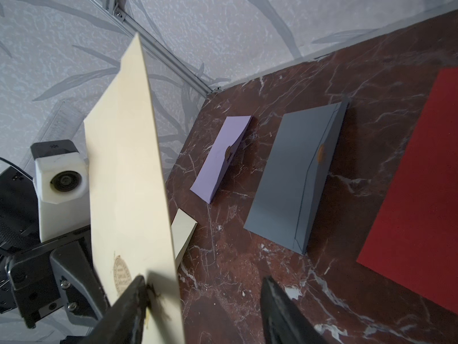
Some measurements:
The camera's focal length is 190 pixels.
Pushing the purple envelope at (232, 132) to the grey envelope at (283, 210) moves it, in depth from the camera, closer
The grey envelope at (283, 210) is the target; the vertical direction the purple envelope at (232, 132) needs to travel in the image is down.
